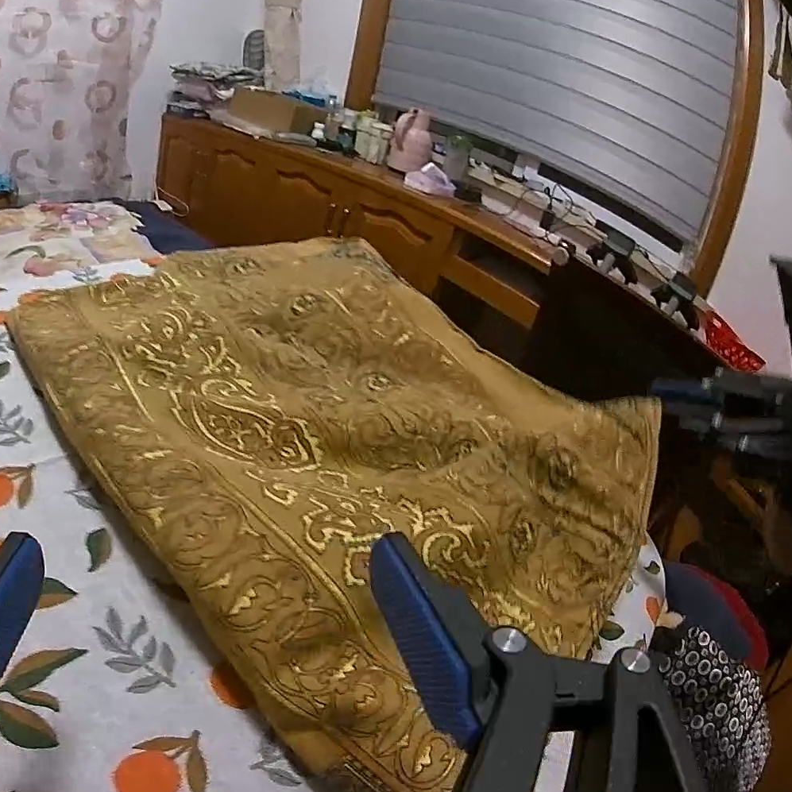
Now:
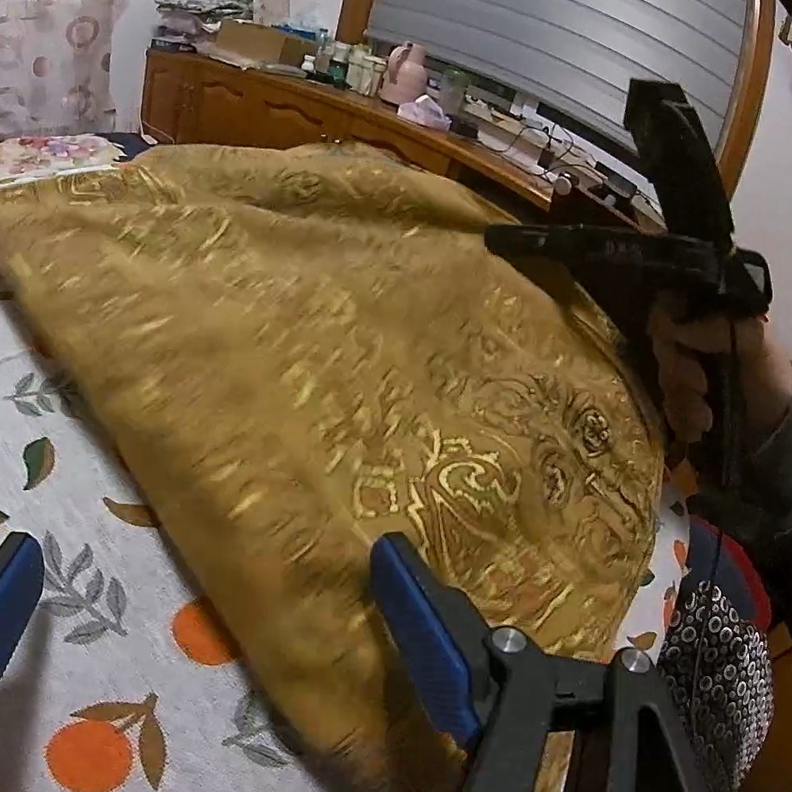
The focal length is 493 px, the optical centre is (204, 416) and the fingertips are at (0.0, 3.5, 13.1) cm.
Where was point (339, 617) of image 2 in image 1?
[322, 679]
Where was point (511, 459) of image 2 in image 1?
[482, 529]
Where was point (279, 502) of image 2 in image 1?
[273, 594]
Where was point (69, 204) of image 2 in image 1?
[99, 311]
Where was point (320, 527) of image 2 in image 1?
[306, 610]
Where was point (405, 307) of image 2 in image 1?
[388, 409]
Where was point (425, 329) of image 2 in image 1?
[405, 426]
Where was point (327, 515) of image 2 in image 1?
[314, 598]
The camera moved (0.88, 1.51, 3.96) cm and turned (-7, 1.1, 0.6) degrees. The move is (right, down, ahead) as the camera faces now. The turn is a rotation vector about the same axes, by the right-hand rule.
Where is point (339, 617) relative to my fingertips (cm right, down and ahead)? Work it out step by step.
Same point in image 1: (322, 679)
Lens distortion: too large to triangulate
Estimated depth ≈ 11.1 cm
Right of the camera ≈ 3.3 cm
Down from the camera ≈ 4.9 cm
Offset = (right, down, depth) - fingertips = (3.3, 4.9, 11.1) - (0.0, 3.5, 13.1) = (3.3, 1.4, -2.0) cm
Would closing now pinch that exact spot? maybe
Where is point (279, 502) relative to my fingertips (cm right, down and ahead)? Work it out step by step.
Same point in image 1: (273, 594)
Lens distortion: too large to triangulate
Estimated depth ≈ 13.0 cm
Right of the camera = (x - centre x) × depth / focal length = (279 - 204) × 13.0 / 493 = 2.0 cm
Down from the camera = (y - centre y) × depth / focal length = (502 - 416) × 13.0 / 493 = 2.3 cm
Offset = (right, down, depth) - fingertips = (2.0, 2.3, 13.0) - (0.0, 3.5, 13.1) = (2.0, -1.2, -0.1) cm
Would closing now pinch that exact spot? maybe
